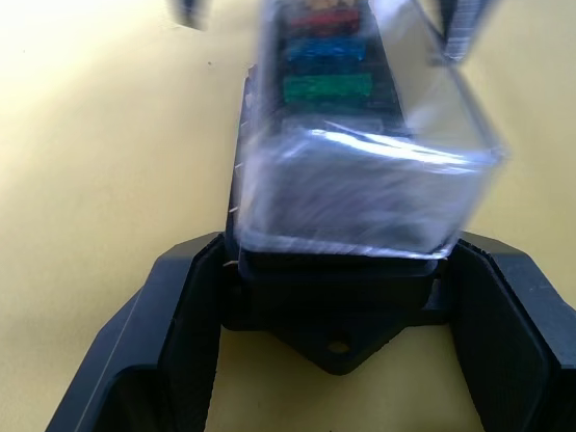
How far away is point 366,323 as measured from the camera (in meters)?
0.079

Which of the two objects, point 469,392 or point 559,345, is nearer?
point 559,345

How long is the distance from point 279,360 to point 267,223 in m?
0.033

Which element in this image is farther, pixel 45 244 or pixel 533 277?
pixel 45 244

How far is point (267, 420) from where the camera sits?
0.084m

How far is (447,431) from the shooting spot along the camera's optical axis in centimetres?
8.1

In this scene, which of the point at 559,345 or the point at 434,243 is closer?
the point at 559,345

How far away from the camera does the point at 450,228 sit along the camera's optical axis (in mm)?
79

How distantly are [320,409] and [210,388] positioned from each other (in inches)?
0.98

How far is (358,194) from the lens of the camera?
0.240 ft

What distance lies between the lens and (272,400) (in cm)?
8.7

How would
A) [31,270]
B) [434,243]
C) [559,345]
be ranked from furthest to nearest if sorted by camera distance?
[31,270] → [434,243] → [559,345]

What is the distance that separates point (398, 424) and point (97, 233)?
9.4 centimetres

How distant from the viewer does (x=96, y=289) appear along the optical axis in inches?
4.27

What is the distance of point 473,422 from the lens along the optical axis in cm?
8.2

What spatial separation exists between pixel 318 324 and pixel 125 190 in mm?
82

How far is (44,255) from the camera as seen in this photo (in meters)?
0.117

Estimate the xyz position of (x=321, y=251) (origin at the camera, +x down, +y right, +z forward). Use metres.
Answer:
(0.007, 0.007, 0.082)

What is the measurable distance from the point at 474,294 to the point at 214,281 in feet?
0.158

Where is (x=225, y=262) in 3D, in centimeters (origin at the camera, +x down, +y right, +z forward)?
(0.9, -1.2, 8.2)

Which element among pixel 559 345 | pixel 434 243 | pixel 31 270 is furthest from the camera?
pixel 31 270

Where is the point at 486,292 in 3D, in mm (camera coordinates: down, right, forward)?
(13, 35, 71)
